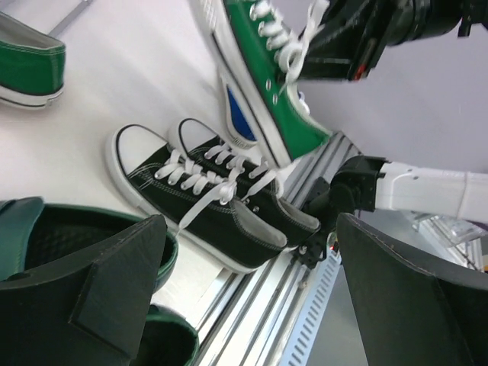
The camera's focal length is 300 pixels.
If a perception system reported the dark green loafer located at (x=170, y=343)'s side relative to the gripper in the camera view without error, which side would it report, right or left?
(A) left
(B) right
A
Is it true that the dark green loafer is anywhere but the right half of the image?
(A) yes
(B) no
A
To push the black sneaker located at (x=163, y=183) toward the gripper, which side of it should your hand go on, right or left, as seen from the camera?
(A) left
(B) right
A
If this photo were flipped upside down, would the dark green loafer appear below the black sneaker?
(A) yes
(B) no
B
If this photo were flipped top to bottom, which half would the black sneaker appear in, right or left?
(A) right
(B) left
B
